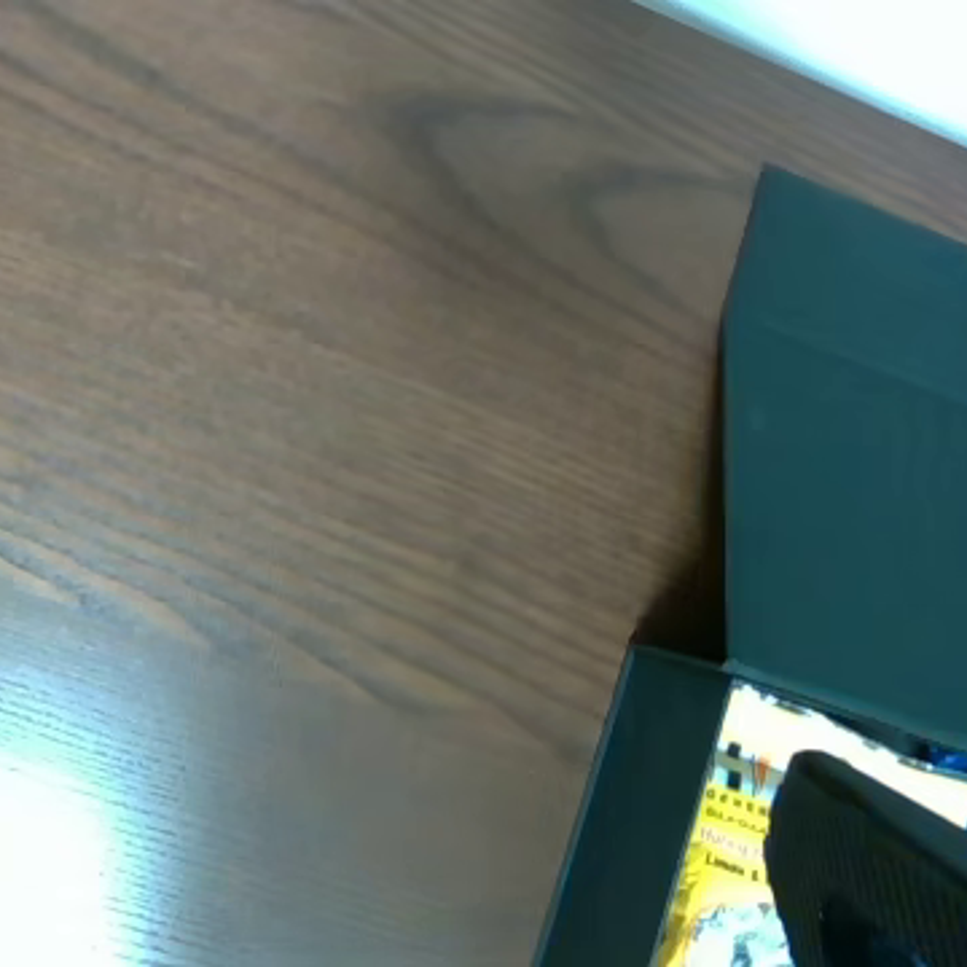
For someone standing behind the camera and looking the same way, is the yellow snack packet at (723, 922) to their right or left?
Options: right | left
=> right
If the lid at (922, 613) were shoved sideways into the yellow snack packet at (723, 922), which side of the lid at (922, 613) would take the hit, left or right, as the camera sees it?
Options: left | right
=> left
